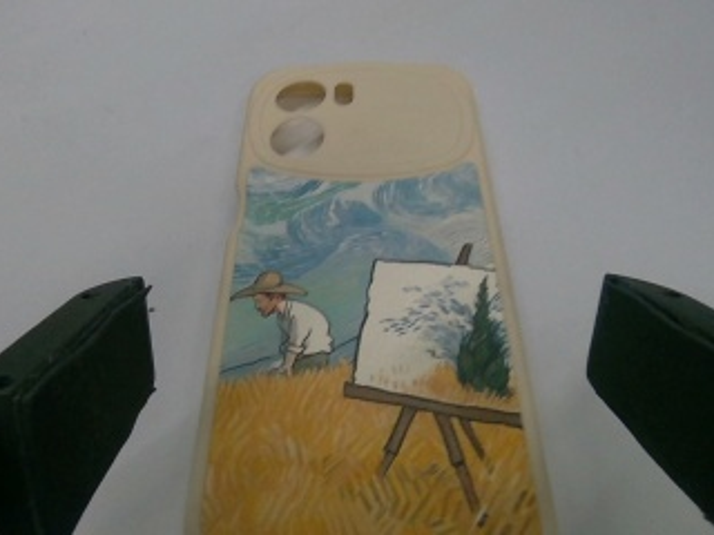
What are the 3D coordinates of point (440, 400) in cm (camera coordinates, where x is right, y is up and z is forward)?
(1.9, -3.1, 11.6)

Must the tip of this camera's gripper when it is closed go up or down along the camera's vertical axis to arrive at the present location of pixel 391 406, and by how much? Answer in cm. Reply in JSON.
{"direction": "down", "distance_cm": 2.6}

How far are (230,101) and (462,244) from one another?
0.364ft

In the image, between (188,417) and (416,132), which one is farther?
(416,132)

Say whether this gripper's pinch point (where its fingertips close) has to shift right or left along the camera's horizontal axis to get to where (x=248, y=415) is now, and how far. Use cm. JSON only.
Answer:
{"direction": "left", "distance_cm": 2.6}

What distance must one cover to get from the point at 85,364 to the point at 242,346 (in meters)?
0.06

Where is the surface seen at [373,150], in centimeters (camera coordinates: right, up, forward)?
(0.5, 3.8, 15.8)

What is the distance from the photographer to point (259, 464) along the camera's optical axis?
0.11 metres

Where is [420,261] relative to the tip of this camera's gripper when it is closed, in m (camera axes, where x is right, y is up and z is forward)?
(0.017, 0.009, 0.022)

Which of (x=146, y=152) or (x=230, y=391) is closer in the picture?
(x=230, y=391)

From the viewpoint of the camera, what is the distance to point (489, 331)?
126 mm

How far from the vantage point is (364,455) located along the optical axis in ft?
0.36

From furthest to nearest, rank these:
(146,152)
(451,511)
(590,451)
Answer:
(146,152)
(590,451)
(451,511)

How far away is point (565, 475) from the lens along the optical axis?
12.1 centimetres

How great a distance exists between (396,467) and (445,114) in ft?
0.38

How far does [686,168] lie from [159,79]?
20.1 centimetres

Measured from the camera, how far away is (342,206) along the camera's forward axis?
0.14m

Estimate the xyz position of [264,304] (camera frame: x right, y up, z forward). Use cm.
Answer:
(-2.5, -1.0, 12.8)

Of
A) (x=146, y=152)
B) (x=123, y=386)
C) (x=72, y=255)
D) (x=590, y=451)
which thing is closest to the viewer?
(x=123, y=386)

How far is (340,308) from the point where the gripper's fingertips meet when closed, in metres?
0.01

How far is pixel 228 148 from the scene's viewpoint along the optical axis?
0.18 metres

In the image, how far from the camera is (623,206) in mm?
164

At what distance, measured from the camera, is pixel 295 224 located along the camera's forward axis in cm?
14.2

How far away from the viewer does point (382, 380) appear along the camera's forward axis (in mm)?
118

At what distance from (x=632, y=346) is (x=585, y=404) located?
0.06m

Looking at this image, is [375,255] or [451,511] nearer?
[451,511]

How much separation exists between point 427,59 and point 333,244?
10.8 centimetres
